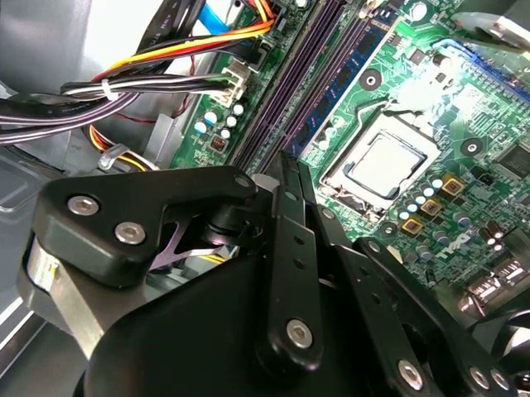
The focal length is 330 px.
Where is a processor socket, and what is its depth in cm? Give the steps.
Pixel: (389, 155)
Opposite edges: (352, 137), (405, 190)
Span in pixels = sqrt((405 - 352)**2 + (190 - 137)**2) = 75 px
True span ~ 4.9 cm
Distance from the camera = focal length * true span / span in pixels = 330 * 4.9 / 75 = 21.6 cm
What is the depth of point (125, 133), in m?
0.238
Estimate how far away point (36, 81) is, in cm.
22.9
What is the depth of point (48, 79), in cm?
22.7
